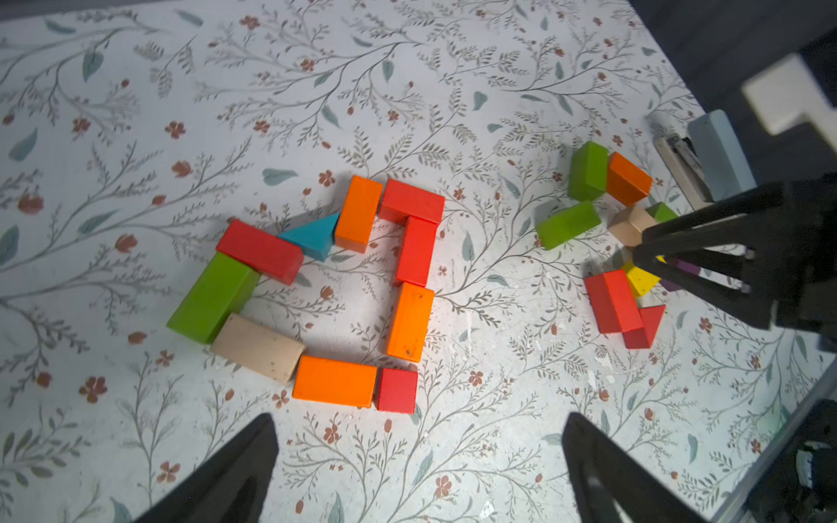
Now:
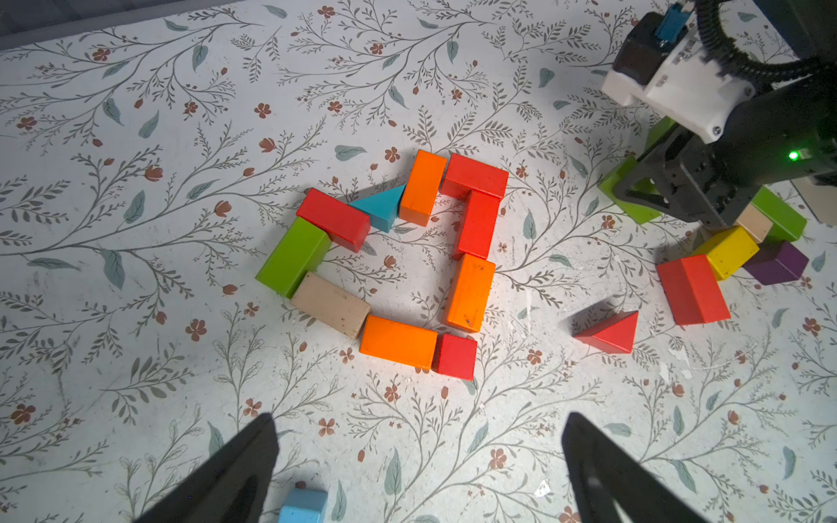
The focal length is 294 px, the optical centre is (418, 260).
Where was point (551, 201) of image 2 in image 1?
[487, 222]
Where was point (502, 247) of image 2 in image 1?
[442, 271]
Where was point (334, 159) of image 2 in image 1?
[261, 184]
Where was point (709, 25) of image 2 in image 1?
moved
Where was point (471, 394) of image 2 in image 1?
[415, 424]
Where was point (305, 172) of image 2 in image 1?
[228, 198]
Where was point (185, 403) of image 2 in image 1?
[80, 480]
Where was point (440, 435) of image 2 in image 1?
[385, 471]
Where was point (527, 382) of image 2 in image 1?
[469, 404]
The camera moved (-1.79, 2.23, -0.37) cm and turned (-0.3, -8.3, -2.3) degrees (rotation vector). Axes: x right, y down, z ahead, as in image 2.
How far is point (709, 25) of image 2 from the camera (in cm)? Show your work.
Match in image 1: it moved, so can't triangulate
Depth ≈ 18.8 cm
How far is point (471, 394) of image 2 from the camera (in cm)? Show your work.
Match in image 1: (415, 424)
Lens distortion: small, but non-square pixels can throw off triangulation
Depth ≈ 25.9 cm
